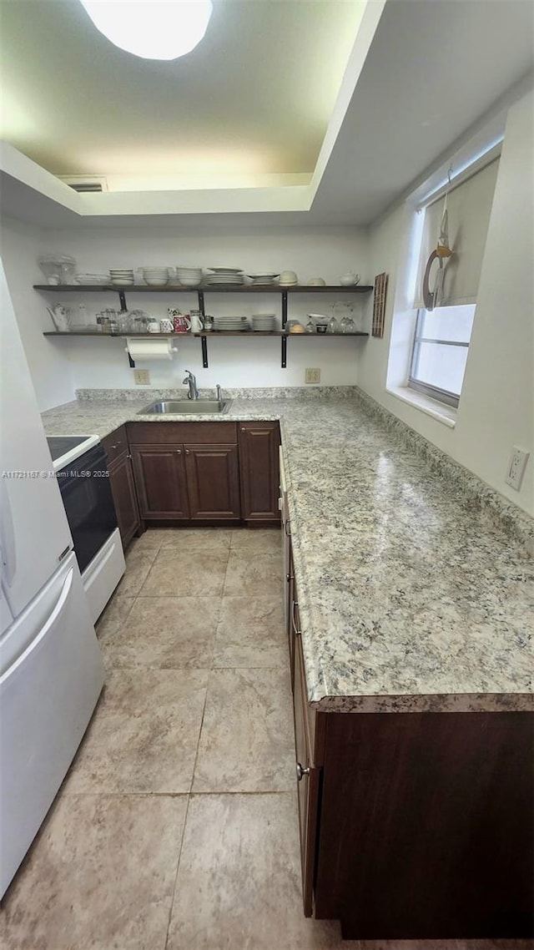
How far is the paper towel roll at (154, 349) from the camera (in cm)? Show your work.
Edge pixels: (126, 349), (176, 349)
Physical size ≈ 36.3 cm
Size in the image = 176 − 126 = 50 px
Focal length ≈ 370 px
Depth = focal length × physical size / size in the image = 370 × 36.3 / 50 = 268.6 cm
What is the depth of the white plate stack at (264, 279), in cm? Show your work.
Edge pixels: (246, 277), (279, 276)
Physical size ≈ 23.0 cm
Size in the image = √((279 − 246)² + (277 − 276)²) = 33 px
Depth = focal length × physical size / size in the image = 370 × 23.0 / 33 = 257.9 cm
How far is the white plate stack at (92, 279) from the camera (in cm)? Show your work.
Edge pixels: (75, 278), (109, 278)
Physical size ≈ 23.4 cm
Size in the image = 109 − 75 = 34 px
Depth = focal length × physical size / size in the image = 370 × 23.4 / 34 = 254.6 cm
